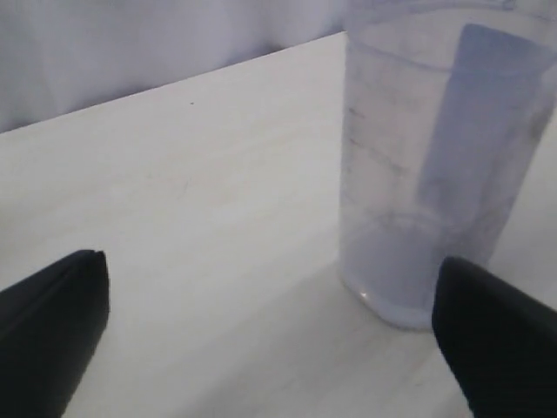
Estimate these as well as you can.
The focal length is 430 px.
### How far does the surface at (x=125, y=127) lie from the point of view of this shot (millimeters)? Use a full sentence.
The z-distance from the camera to the surface at (x=125, y=127) is 383 millimeters.

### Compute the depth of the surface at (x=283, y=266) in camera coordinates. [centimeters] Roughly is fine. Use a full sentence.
Relative to the camera, the surface at (x=283, y=266) sits at a depth of 24 centimeters.

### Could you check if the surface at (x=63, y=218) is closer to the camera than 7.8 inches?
no

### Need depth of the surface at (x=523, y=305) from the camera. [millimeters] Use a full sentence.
The estimated depth of the surface at (x=523, y=305) from the camera is 90 millimeters.

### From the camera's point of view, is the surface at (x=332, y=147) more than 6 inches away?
yes

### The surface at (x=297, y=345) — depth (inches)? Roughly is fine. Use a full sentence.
Along the camera's viewing axis, the surface at (x=297, y=345) is 8 inches out.

